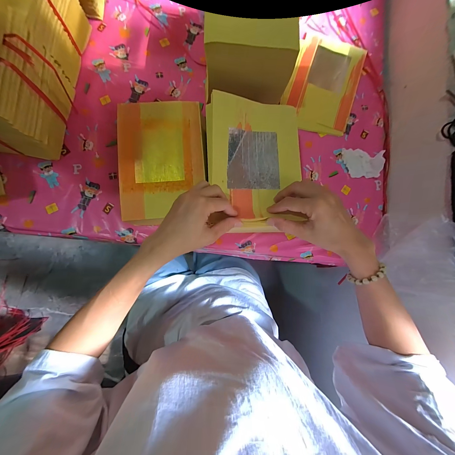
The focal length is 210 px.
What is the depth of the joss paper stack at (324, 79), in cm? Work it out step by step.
Edges: (334, 42), (308, 131)
Actual size ≈ 22.7 cm
Size in pixels = √((334 - 308)² + (131 - 42)²) = 93 px
Distance = focal length · actual size / size in pixels = 210 · 22.7 / 93 = 51.3 cm
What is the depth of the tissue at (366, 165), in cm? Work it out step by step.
Edges: (341, 159), (385, 159)
Actual size ≈ 10.3 cm
Size in pixels = 385 - 341 = 44 px
Distance = focal length · actual size / size in pixels = 210 · 10.3 / 44 = 49.2 cm
